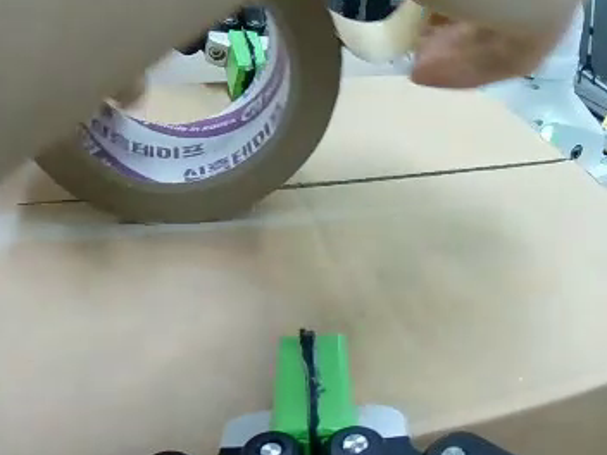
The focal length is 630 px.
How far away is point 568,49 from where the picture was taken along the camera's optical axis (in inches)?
27.14

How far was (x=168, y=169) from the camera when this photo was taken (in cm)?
22.4

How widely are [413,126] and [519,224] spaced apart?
3.68 inches

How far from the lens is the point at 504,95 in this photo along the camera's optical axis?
2.423 feet

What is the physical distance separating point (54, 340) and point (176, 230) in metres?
0.07

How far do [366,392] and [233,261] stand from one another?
2.79 inches

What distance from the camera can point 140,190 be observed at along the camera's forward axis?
220mm

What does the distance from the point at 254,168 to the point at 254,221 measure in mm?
29

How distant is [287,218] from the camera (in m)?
0.24

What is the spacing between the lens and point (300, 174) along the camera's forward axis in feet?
0.89

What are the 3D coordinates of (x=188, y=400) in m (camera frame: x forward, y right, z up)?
(0.166, -0.031, -0.048)

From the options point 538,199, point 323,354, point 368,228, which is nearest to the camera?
point 323,354

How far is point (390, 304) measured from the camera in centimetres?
20.6

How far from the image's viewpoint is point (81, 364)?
172 mm

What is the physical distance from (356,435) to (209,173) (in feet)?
0.44

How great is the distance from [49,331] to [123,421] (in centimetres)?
4.3

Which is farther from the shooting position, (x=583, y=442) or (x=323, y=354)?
(x=583, y=442)

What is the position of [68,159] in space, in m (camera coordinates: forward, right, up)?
(0.208, -0.082, 0.023)

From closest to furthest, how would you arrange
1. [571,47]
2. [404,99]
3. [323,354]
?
[323,354], [404,99], [571,47]

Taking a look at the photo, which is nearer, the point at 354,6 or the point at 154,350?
the point at 154,350

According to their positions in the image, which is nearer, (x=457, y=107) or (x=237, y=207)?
(x=237, y=207)

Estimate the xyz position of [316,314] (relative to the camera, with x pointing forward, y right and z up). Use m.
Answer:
(0.200, 0.004, -0.028)

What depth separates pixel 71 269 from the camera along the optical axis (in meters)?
0.20
